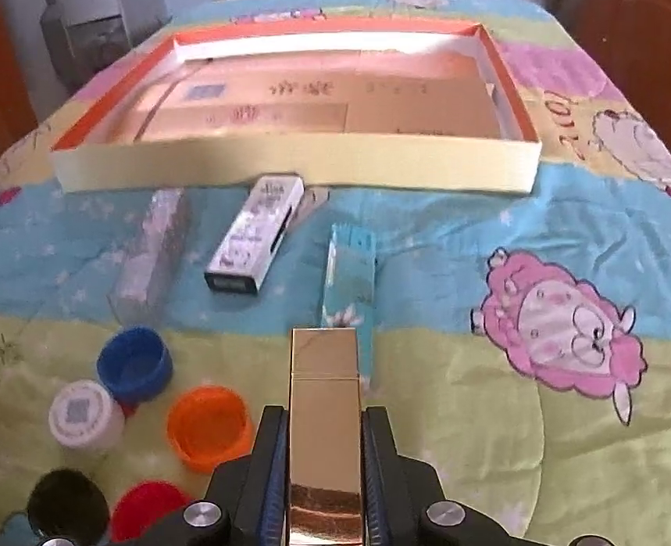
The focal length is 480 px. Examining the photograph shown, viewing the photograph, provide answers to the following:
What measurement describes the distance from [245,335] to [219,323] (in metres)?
0.015

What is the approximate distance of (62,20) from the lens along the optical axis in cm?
166.4

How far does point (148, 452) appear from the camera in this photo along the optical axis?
0.160 m

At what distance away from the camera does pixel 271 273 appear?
21.9 cm

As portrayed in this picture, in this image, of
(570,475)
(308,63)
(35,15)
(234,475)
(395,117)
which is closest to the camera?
(234,475)

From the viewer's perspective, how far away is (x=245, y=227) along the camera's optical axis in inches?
9.08

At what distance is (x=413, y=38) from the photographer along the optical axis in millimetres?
401

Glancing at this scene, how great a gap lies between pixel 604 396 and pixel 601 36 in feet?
3.298

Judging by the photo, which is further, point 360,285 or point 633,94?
point 633,94

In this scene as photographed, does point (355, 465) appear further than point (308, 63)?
No

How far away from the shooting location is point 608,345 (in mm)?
180

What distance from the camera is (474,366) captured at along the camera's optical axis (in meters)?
0.178

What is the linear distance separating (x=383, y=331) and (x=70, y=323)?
14.8 cm

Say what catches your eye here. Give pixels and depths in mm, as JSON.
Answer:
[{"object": "gold box", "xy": [326, 433], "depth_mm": 105}]

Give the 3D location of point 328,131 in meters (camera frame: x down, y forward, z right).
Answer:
(-0.092, 0.305, -0.004)

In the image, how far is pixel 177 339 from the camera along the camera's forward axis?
0.196 meters

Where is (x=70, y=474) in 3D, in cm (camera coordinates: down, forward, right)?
(7.0, 14.1, -9.4)

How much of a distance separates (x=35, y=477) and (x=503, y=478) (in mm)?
176
